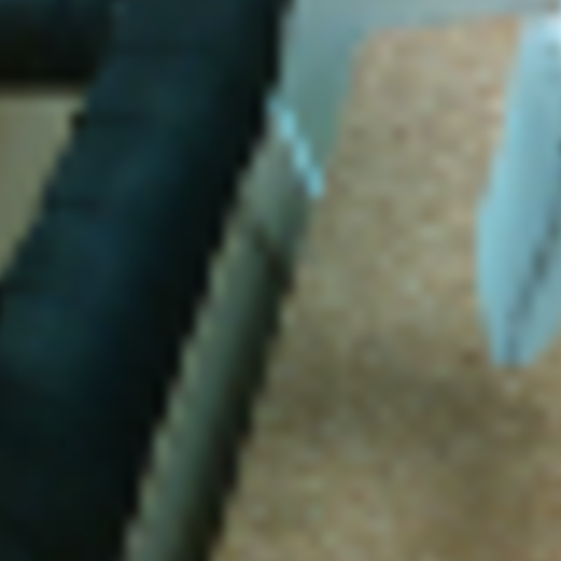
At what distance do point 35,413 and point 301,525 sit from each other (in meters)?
0.178

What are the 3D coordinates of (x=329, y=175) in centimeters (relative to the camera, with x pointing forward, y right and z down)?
(45.3, 1.5, -3.2)

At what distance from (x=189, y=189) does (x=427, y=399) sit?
0.168 m

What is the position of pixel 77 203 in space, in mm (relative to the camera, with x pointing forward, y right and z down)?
(224, -31, -12)

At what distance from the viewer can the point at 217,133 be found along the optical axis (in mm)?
237

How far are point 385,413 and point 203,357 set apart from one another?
0.190 feet

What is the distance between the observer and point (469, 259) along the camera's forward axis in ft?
1.347

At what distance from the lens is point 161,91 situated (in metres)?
0.238

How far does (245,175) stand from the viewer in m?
0.246

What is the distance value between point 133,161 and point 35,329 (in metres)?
0.035

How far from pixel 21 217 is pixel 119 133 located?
0.321ft

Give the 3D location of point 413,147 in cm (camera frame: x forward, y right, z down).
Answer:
(45.0, 4.0, -4.1)

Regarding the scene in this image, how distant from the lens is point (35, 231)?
22.3 centimetres

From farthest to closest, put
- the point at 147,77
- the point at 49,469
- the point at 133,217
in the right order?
the point at 147,77 → the point at 133,217 → the point at 49,469

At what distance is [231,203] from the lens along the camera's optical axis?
0.787 feet

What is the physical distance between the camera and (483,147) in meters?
0.440

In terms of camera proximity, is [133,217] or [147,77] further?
[147,77]

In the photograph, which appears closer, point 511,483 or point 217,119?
point 217,119

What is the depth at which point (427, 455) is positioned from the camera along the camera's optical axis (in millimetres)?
369

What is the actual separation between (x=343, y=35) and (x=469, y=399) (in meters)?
0.168

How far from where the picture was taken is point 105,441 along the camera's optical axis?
198mm

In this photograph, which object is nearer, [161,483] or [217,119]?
[217,119]

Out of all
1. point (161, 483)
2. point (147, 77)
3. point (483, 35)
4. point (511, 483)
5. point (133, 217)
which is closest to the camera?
point (133, 217)
